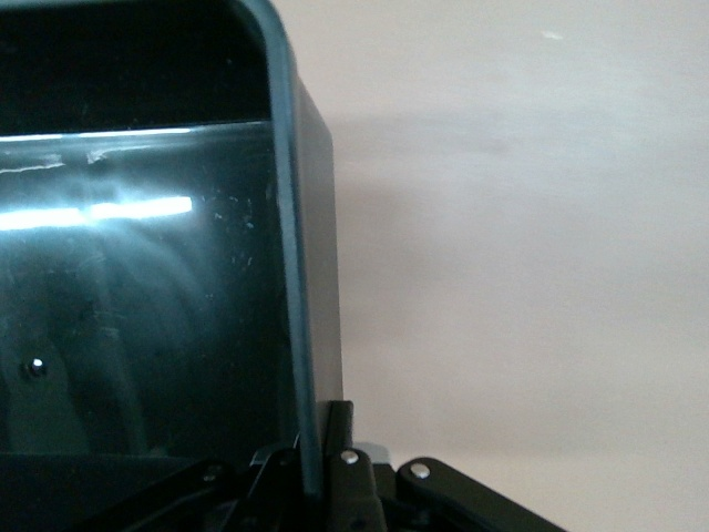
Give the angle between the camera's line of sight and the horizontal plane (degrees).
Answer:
77°
